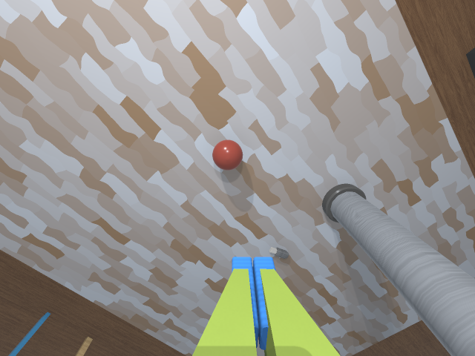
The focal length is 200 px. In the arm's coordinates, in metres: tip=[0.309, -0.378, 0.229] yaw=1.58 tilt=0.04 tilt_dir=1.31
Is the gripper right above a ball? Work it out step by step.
Ball: pixel (227, 155)
Going straight down, the gripper lands at: (235, 152)
Error right in the picture: about -0.014 m
Error up in the picture: about -0.004 m
Picture right, in the arm's axes = (cos(yaw), sin(yaw)) = (cos(1.58), sin(1.58)) = (-0.009, 1.000)
Picture up, in the arm's axes = (-sin(yaw), cos(yaw)) = (-1.000, -0.009)
Move = error right * picture right + error up * picture up = -0.014 * (-0.009, 1.000) + (-0.004) * (-1.000, -0.009) = (0.004, -0.014) m
New position = tip + move = (0.309, -0.378) + (0.004, -0.014) = (0.313, -0.392) m
Length of the move = sqrt(0.004^2 + (-0.014)^2) = 0.015 m
Lined up (within 0.02 m)? 0.015 < 0.02, so yes
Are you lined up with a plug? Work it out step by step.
Plug: pixel (279, 252)
Going straight down, the gripper lands at: (235, 152)
Error right in the picture: about 0.110 m
Error up in the picture: about -0.254 m
Picture right, in the arm's axes = (cos(yaw), sin(yaw)) = (cos(1.58), sin(1.58)) = (-0.009, 1.000)
Picture up, in the arm's axes = (-sin(yaw), cos(yaw)) = (-1.000, -0.009)
Move = error right * picture right + error up * picture up = 0.110 * (-0.009, 1.000) + (-0.254) * (-1.000, -0.009) = (0.253, 0.112) m
New position = tip + move = (0.309, -0.378) + (0.253, 0.112) = (0.562, -0.266) m
Length of the move = sqrt(0.253^2 + 0.112^2) = 0.277 m
Lined up (within 0.02 m)? 0.277 >= 0.02, so no
